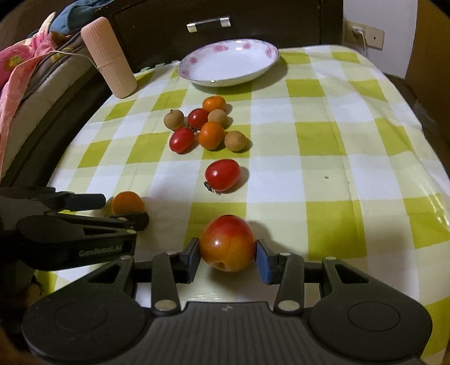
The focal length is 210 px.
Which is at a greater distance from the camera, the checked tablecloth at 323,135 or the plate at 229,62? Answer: plate
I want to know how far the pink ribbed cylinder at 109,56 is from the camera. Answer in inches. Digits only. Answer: 11.4
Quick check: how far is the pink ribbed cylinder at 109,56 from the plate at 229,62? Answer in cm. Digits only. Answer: 23.9
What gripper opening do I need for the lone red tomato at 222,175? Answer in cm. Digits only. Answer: 3.6
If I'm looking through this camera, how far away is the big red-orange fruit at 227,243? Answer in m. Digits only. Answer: 0.127
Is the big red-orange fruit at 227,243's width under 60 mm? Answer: yep
